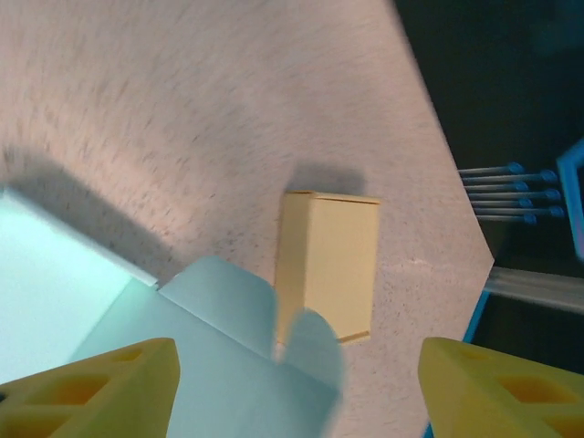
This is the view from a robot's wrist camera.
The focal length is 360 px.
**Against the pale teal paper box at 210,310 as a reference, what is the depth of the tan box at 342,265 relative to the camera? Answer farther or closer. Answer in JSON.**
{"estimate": "farther"}

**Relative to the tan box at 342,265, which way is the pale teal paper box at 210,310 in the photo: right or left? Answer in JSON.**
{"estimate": "left"}

